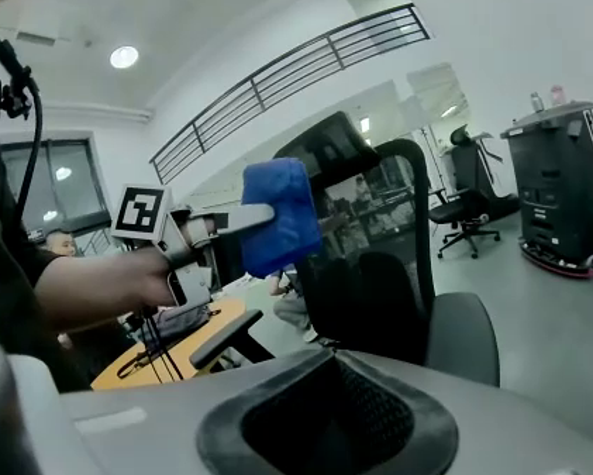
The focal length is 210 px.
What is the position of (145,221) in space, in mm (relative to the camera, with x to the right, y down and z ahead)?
(-162, -18, 212)

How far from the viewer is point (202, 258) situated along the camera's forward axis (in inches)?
9.87

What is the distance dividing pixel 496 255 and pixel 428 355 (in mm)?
1881

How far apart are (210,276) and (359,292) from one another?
1.397 ft

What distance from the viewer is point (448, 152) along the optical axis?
76.25 inches

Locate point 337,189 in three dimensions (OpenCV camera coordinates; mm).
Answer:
(108, -131, 563)

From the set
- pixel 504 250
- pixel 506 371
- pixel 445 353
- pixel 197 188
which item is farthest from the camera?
pixel 197 188

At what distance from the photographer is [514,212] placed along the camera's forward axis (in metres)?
1.712

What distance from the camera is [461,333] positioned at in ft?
0.628

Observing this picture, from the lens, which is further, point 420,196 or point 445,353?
point 420,196

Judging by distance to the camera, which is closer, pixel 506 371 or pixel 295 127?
pixel 506 371

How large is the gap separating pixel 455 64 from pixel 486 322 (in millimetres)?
3551

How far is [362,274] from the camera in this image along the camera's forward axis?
54.1cm

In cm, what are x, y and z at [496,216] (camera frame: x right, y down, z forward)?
(230.4, -28.4, 181.8)

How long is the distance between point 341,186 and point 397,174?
156 millimetres

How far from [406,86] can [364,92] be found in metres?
0.640

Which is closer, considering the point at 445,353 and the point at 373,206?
the point at 445,353

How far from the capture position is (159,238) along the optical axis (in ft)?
0.698

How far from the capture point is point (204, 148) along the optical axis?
4.123 metres

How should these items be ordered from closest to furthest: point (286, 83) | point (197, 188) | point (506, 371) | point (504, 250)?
point (506, 371)
point (504, 250)
point (286, 83)
point (197, 188)

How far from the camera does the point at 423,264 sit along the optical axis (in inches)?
16.64

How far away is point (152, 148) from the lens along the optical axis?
464.5 cm

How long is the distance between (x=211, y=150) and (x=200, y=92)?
51.29 inches
